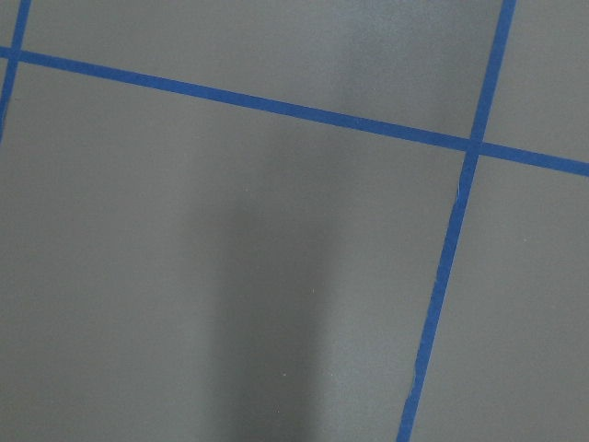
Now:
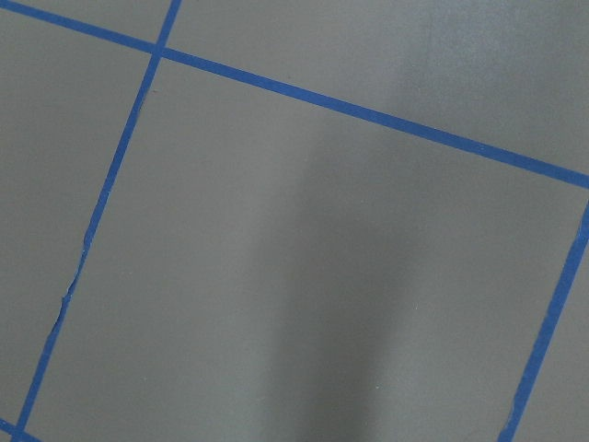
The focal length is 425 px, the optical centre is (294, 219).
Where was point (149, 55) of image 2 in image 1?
[5, 60]
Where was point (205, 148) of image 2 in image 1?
[80, 154]
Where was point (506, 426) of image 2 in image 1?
[411, 393]
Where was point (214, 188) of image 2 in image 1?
[95, 195]
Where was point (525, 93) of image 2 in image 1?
[393, 61]
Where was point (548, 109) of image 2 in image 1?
[416, 75]
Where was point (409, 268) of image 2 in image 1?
[301, 252]
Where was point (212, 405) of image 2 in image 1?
[125, 418]
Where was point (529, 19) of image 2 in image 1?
out of view
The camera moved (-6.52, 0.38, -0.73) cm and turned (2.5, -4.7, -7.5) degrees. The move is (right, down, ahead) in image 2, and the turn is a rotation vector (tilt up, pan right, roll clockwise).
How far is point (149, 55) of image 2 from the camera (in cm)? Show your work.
Same point in image 1: (5, 60)
Lens distortion: small
Without the rotation = (5, 60) rotated by (-2.5, 4.7, 7.5) degrees = (78, 56)
Shift in x = 78 − 149 = -71 px
Pixels from centre = 78 − 294 = -216 px
Depth = (focal length × move right − pixels from centre × move ahead) ÷ shift = (425 × (-6.52) − (-216) × (-0.73)) ÷ (-71) = (-2771 − 157.68) ÷ (-71) = -2928.68 ÷ (-71) = 41.2 cm
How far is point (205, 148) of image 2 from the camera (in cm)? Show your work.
Same point in image 1: (80, 154)
Lens distortion: small
Without the rotation = (80, 154) rotated by (-2.5, 4.7, 7.5) degrees = (132, 151)
Shift in x = 132 − 205 = -73 px
Pixels from centre = 132 − 294 = -162 px
Depth = (focal length × move right − pixels from centre × move ahead) ÷ shift = (425 × (-6.52) − (-162) × (-0.73)) ÷ (-73) = (-2771 − 118.26) ÷ (-73) = -2889.26 ÷ (-73) = 39.6 cm
